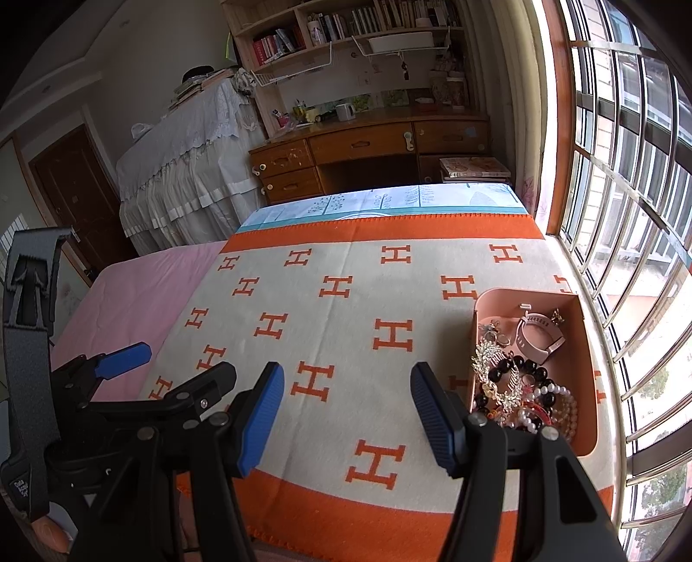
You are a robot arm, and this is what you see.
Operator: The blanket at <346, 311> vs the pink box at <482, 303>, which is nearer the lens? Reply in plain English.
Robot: The pink box is nearer.
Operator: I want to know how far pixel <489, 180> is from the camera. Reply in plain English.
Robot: The camera is 78.4 cm from pixel <489, 180>.
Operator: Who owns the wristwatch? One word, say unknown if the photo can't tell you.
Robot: Unknown
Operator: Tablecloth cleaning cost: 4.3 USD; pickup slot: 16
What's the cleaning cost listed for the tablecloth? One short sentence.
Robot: The listed cleaning cost is 4.3 USD.
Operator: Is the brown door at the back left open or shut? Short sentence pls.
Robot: The brown door looks shut.
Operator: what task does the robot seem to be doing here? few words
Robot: Sorting or picking up jewelry
